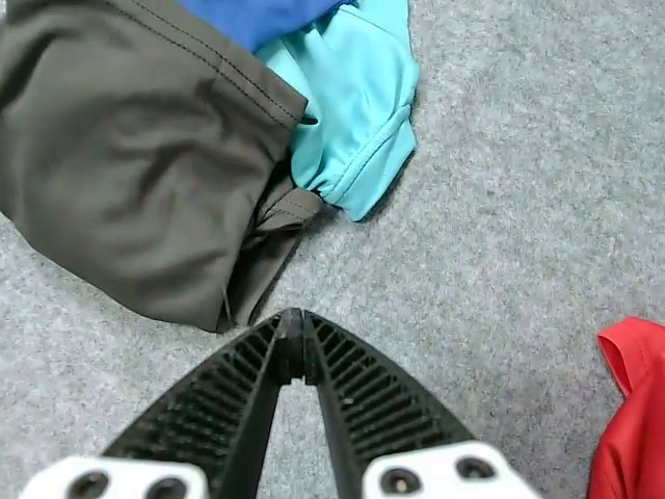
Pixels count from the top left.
What is the depth value of the spot at pixel x=426, y=462, in inches?
about 2.9 in
Is the spot at pixel x=339, y=178 nearer to the camera than the spot at pixel x=231, y=479, or the other way round?
the spot at pixel x=231, y=479
distance camera the spot at pixel x=266, y=128
Use inches.
about 9.4 in
